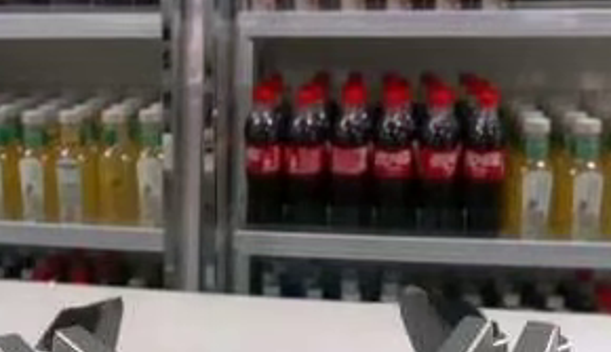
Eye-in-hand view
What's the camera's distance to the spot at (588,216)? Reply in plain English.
The depth is 44.0 inches.
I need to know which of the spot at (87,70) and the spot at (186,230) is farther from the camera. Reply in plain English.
That's the spot at (87,70).
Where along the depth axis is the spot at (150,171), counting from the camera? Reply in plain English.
45.8 inches, roughly.
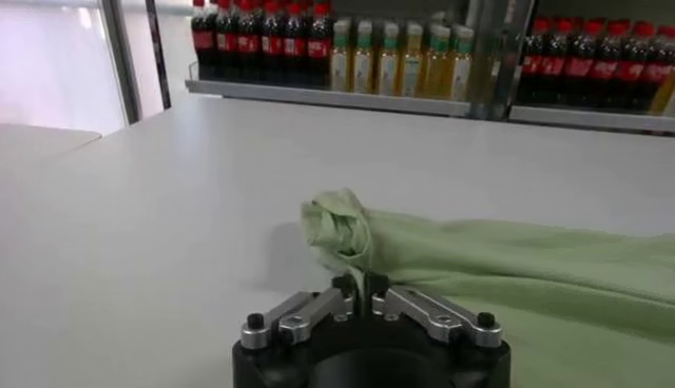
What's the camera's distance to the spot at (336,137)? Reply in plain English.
The depth is 19.6 inches.
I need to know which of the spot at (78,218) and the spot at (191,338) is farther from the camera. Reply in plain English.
That's the spot at (78,218).
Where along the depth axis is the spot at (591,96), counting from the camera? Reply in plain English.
40.2 inches, roughly.
